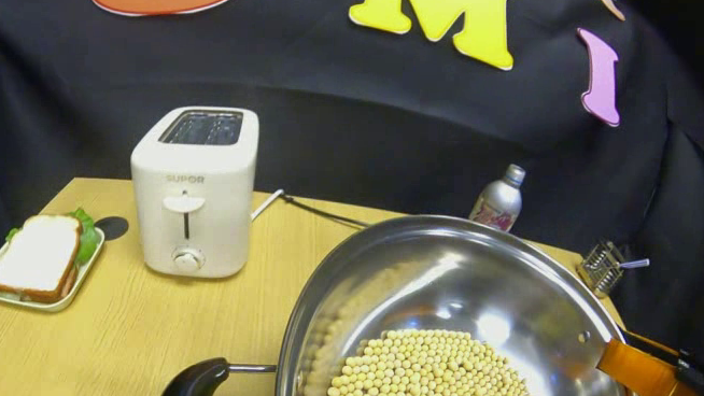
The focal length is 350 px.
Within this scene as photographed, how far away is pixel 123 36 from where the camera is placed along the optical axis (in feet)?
1.420

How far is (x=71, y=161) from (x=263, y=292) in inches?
18.98

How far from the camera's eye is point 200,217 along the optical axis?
0.294 m

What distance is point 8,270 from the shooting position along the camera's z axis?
213 millimetres

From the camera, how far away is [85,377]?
18.5 centimetres

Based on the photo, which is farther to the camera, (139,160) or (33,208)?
(33,208)

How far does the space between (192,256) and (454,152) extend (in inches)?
21.62

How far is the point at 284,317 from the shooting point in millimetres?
324

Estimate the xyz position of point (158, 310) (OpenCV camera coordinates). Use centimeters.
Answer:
(-18.7, 12.2, 28.0)

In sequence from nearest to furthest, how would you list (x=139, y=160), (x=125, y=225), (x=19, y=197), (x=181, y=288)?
(x=139, y=160) < (x=181, y=288) < (x=125, y=225) < (x=19, y=197)

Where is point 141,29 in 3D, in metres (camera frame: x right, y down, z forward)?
(-0.304, -0.350, 0.440)

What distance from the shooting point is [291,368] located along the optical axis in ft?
0.360

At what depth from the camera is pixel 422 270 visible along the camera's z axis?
9.00 inches

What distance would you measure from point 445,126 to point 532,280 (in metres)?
0.474

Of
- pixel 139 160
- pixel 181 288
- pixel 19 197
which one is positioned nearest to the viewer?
pixel 139 160

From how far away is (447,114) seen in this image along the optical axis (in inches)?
25.37

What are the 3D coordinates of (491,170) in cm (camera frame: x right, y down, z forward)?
(30.1, -8.0, 69.9)

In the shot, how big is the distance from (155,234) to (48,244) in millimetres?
137

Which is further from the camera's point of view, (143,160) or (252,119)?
(252,119)

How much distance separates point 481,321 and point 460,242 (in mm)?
68

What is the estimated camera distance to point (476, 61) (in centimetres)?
61.0

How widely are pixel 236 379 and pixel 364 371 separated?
13.8cm

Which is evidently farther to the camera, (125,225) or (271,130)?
(271,130)
